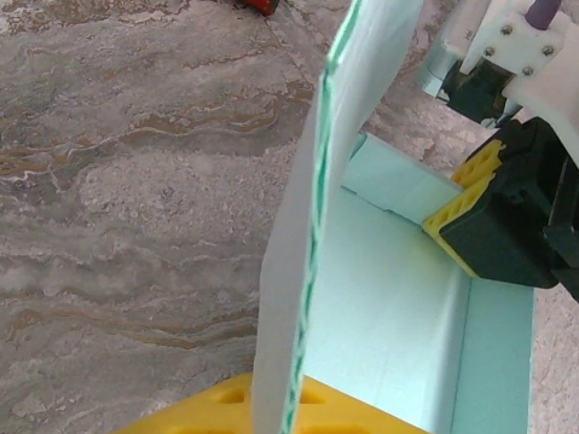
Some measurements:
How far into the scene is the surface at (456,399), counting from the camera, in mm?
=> 229 mm
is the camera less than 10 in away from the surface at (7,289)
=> Yes
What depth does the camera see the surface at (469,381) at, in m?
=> 0.23 m
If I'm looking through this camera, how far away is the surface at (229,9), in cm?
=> 32 cm
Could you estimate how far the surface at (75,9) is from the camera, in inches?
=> 11 in
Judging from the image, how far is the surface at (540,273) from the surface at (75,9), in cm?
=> 28 cm
